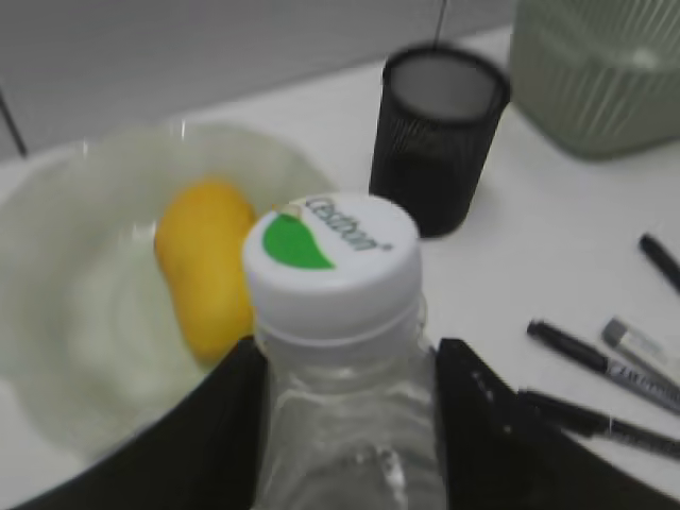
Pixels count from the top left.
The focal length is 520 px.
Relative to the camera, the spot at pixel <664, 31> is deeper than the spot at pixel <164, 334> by 20.7 centimetres.
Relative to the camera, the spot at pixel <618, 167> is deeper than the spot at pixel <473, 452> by 31.6 centimetres.
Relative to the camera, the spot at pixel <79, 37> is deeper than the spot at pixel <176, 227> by 8.6 centimetres.
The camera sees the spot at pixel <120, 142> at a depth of 34.2 centimetres.
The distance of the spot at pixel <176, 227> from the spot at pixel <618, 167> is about 32.8 centimetres.
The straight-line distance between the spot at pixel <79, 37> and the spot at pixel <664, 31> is 51.9 centimetres.
